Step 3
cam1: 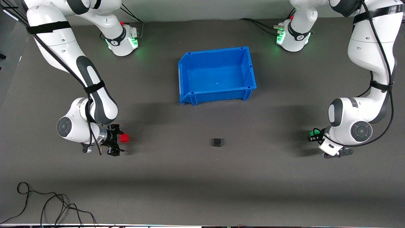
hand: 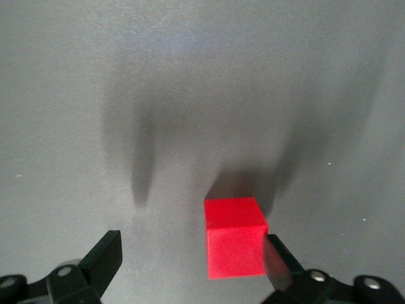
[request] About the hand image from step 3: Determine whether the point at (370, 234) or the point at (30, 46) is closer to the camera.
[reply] point at (30, 46)
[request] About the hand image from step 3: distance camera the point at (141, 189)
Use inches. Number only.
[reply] 6.3
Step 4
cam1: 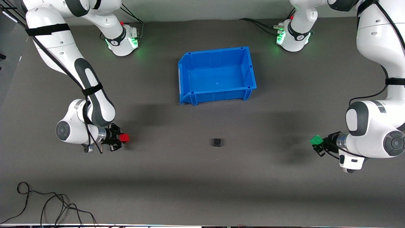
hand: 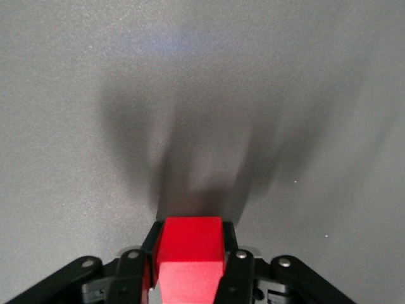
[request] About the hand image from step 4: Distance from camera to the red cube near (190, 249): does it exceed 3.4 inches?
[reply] yep
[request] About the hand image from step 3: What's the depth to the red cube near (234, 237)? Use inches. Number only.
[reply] 5.4
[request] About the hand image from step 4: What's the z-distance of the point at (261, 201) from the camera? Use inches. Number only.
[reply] 6.2
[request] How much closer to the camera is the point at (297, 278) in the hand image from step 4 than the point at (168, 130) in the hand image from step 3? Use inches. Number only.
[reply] 2.0
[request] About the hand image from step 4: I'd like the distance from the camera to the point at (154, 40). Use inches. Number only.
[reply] 4.7
